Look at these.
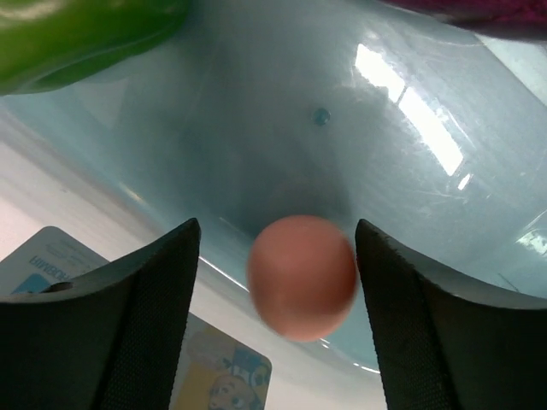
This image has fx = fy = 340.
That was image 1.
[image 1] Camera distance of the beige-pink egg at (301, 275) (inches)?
4.8
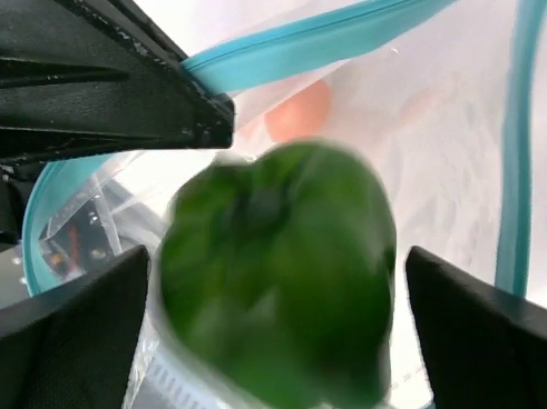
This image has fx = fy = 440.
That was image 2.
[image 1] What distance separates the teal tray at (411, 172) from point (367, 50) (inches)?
2.0
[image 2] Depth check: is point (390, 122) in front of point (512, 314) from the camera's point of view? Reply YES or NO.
NO
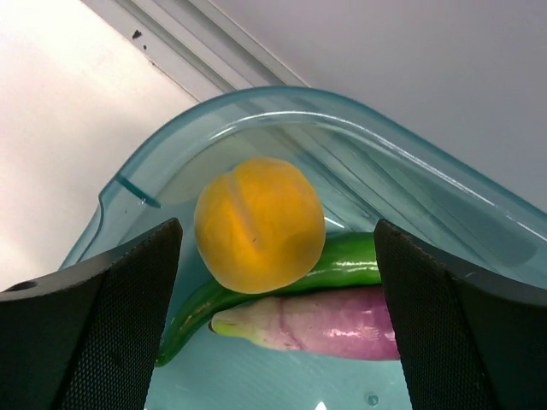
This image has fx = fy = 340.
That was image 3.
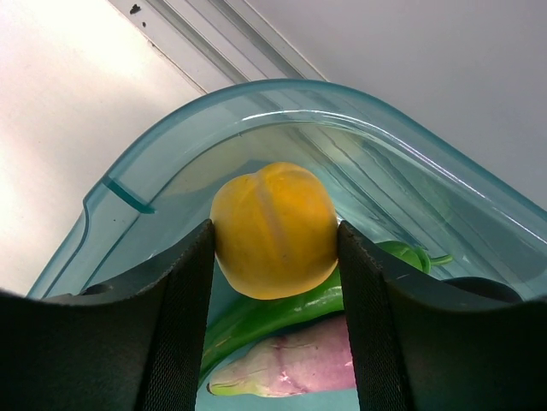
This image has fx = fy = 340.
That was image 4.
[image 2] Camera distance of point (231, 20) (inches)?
15.9
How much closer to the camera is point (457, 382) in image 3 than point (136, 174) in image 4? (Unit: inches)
1.3
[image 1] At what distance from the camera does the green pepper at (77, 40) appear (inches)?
3.7
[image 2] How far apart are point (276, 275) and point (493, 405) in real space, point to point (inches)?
2.6
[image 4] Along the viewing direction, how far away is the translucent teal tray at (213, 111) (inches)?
4.5
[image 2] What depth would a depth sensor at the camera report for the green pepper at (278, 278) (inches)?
5.1
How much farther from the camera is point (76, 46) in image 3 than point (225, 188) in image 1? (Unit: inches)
1.9
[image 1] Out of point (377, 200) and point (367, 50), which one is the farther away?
point (377, 200)
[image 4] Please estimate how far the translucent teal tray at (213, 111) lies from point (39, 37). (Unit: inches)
5.1
